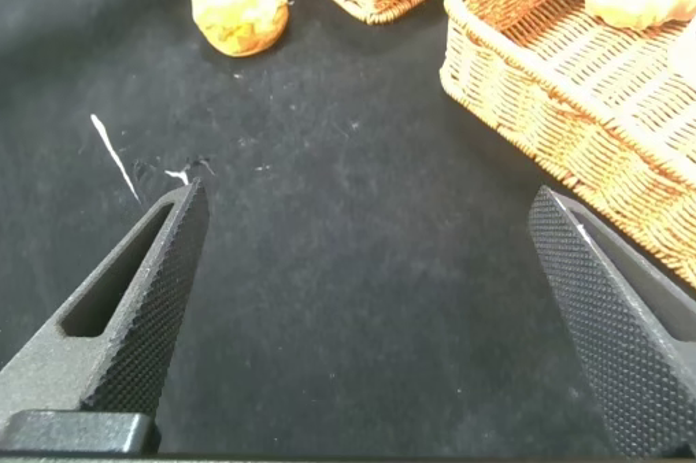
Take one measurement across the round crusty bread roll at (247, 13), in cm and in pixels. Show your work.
True size ≈ 7.7 cm
Edge pixels: (192, 13), (288, 13)
Size in pixels = 288 - 192 = 96 px
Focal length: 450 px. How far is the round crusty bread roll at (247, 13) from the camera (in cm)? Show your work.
Distance = focal length × true size / size in pixels = 450 × 7.7 / 96 = 36.1 cm
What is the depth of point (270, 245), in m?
0.290
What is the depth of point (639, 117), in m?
0.286
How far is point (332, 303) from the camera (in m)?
0.265
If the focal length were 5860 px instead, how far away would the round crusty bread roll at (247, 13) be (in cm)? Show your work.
Distance = focal length × true size / size in pixels = 5860 × 7.7 / 96 = 470.0 cm
